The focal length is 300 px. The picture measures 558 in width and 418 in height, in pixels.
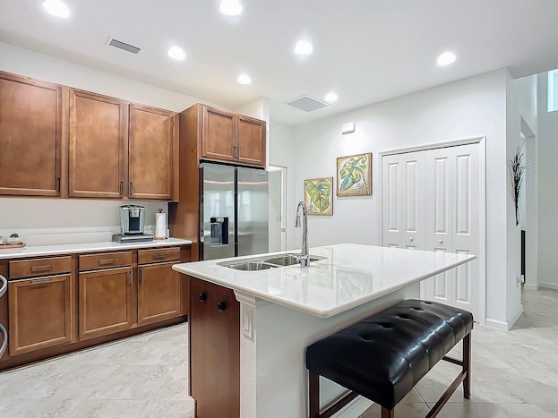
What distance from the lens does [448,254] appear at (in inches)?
86.8

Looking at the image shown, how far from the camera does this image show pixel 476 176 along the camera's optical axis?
10.8ft

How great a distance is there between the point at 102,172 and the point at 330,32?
253 cm

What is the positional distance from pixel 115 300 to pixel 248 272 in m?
1.98

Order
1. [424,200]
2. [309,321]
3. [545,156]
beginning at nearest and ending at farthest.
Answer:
[309,321], [424,200], [545,156]

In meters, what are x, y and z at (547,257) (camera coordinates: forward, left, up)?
(4.87, -4.40, -0.79)

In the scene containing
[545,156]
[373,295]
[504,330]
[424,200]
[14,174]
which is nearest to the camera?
[373,295]

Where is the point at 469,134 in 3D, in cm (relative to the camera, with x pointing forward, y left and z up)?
(334, -213, 83)

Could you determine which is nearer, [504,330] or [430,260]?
[430,260]

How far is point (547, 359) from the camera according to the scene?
2514mm

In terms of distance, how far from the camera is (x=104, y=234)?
3.33 metres

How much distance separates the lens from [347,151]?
4564 millimetres

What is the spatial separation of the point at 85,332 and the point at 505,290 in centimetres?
409

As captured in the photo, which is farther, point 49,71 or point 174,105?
point 174,105

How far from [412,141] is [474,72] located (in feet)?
3.12

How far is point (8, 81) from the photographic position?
2.55 m

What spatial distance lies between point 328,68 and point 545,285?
498 cm

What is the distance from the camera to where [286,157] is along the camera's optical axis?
529 centimetres

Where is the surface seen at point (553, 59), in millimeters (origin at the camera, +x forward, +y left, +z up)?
(2945, -2703, 1473)

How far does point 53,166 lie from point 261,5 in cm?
228

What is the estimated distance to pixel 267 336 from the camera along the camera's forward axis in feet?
4.55

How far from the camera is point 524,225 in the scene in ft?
15.9

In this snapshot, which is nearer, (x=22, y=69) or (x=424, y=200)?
(x=22, y=69)
